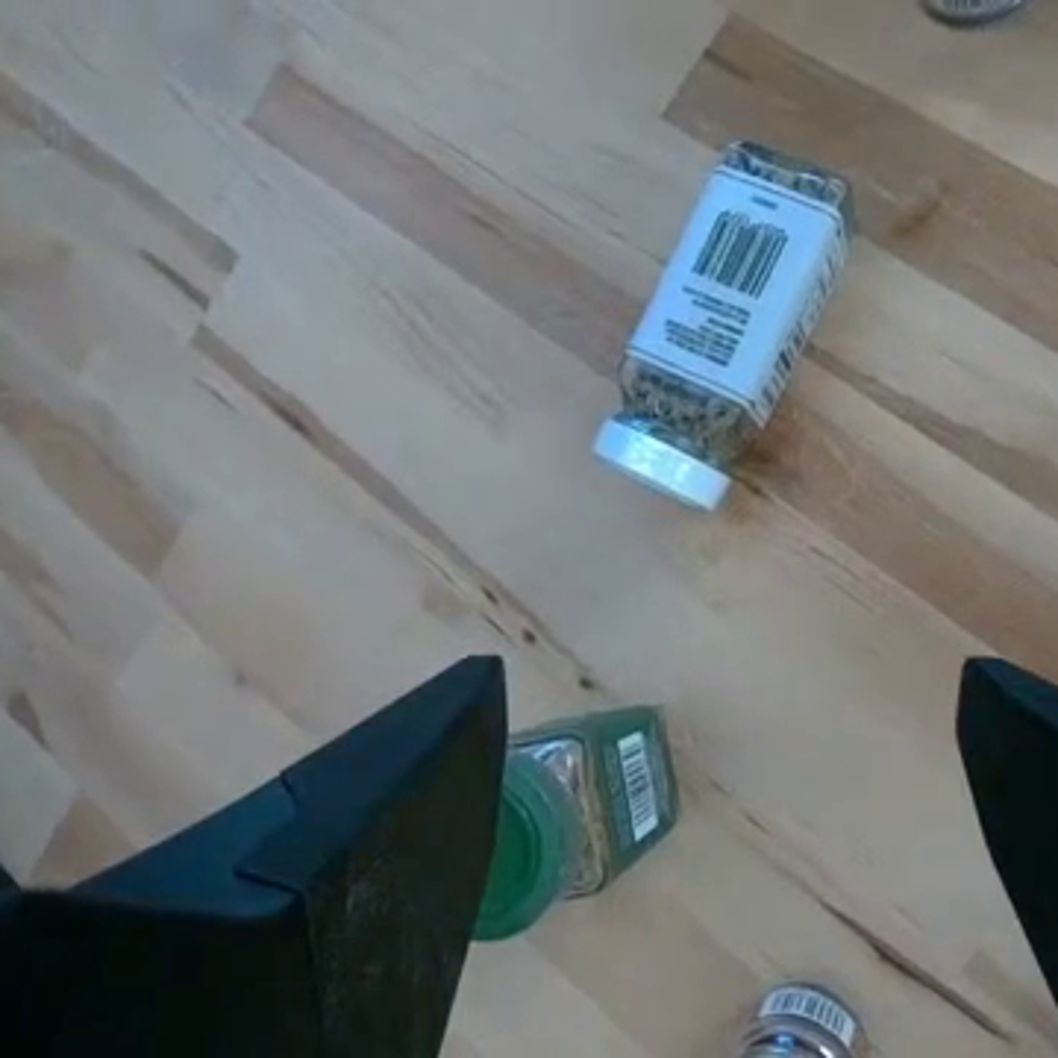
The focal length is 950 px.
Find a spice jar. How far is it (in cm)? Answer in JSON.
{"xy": [712, 351], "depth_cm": 28.4}
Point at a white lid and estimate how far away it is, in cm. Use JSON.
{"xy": [674, 471], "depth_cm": 28.7}
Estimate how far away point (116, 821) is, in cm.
38.8
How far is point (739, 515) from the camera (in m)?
0.32
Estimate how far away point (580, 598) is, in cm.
33.7
